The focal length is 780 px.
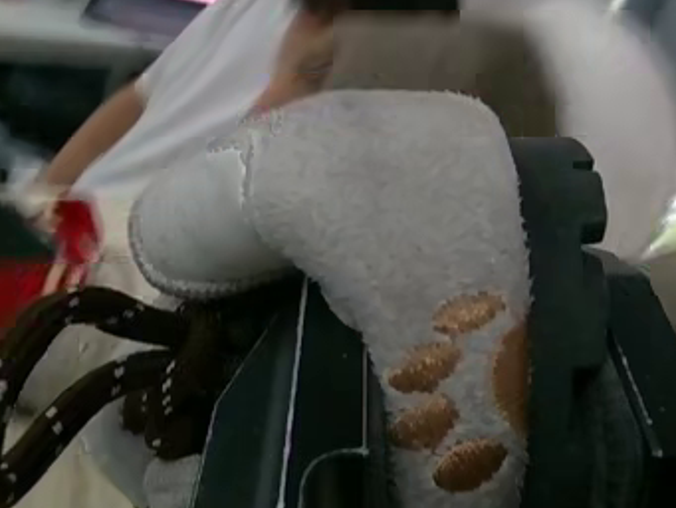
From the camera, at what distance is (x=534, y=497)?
0.063 meters

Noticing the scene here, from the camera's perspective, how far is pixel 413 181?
0.066 meters

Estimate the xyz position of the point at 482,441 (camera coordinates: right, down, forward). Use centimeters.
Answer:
(1.2, 1.5, 6.2)

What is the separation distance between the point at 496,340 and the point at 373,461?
0.015 metres

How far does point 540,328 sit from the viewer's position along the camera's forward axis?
0.065m

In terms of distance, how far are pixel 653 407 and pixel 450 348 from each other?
1.7cm

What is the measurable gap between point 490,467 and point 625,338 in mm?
17

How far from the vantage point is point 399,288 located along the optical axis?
0.064m

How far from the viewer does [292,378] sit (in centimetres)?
6.3

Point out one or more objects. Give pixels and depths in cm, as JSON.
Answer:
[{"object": "white shoe", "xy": [395, 225], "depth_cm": 6.5}]

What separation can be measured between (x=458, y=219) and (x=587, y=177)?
1.8 cm

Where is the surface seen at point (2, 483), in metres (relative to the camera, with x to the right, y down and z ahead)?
(-0.037, 0.025, 0.088)

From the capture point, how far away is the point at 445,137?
69 mm

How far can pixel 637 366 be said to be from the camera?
65 mm

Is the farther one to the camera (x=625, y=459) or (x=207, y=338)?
(x=207, y=338)

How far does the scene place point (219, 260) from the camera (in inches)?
3.07

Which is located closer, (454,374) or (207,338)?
(454,374)
